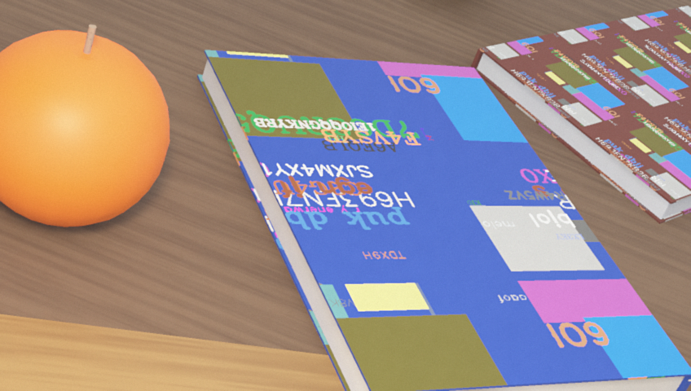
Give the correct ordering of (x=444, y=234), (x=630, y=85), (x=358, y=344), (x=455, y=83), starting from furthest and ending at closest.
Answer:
(x=630, y=85)
(x=455, y=83)
(x=444, y=234)
(x=358, y=344)

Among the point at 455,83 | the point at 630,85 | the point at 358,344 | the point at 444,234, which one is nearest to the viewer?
the point at 358,344

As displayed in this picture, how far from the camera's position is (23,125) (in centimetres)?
43.8

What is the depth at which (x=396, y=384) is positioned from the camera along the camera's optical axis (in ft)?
1.460

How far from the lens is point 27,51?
0.451 metres

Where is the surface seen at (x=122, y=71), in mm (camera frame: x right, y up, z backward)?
(-74, 41, -455)

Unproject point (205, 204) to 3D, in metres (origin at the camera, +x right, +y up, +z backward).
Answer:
(-0.053, -0.003, -0.515)

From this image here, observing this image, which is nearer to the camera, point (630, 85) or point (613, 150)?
point (613, 150)

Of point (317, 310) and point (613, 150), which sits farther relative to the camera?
point (613, 150)

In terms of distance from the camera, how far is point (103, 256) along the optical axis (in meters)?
0.474

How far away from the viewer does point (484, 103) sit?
24.09 inches

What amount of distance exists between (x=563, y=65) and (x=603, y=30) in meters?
0.059

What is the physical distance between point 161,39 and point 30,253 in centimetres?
16.4

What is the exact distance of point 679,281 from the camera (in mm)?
573

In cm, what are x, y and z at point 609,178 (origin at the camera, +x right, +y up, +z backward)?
(12.0, 0.8, -62.0)

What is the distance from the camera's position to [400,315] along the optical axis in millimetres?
474

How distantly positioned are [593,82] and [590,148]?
5.3 centimetres

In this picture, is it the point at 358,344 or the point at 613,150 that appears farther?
the point at 613,150

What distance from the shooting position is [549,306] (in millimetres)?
505

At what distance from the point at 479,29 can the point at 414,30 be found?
0.042 meters

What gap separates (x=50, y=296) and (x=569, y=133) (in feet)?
0.915

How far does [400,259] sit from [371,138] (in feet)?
0.252

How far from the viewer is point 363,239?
19.79 inches
